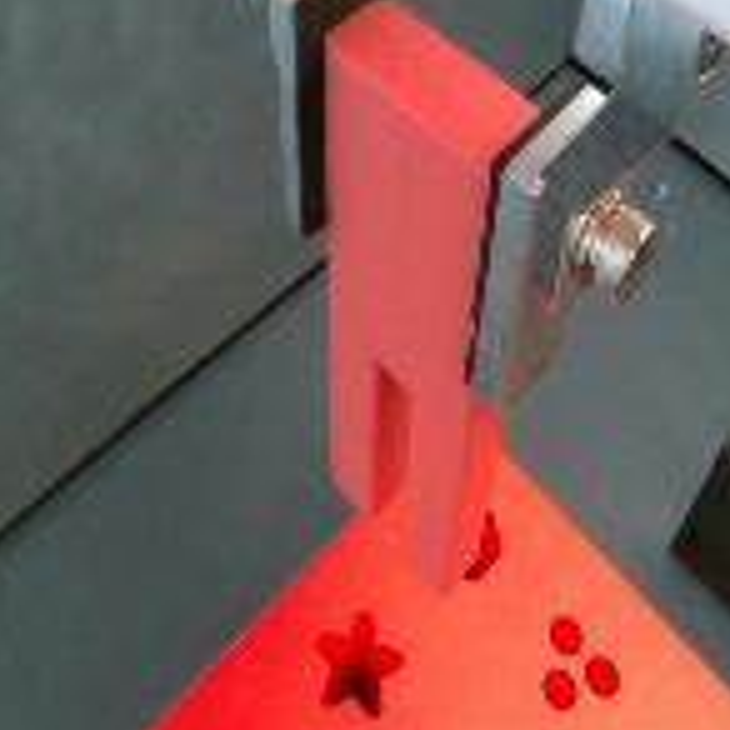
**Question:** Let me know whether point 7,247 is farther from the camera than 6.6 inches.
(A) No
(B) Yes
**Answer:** B

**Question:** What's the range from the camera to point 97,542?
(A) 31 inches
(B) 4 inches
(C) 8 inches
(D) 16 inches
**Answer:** D

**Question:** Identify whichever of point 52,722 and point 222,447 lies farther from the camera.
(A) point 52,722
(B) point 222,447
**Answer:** B

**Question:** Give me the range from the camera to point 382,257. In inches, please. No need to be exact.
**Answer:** 6 inches

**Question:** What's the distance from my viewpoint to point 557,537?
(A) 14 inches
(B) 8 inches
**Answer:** A

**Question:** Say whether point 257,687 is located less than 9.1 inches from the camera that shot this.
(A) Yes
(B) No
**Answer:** B

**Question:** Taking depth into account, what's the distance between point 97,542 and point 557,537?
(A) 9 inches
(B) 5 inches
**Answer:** A

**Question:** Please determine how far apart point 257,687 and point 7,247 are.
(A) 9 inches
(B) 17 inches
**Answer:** A

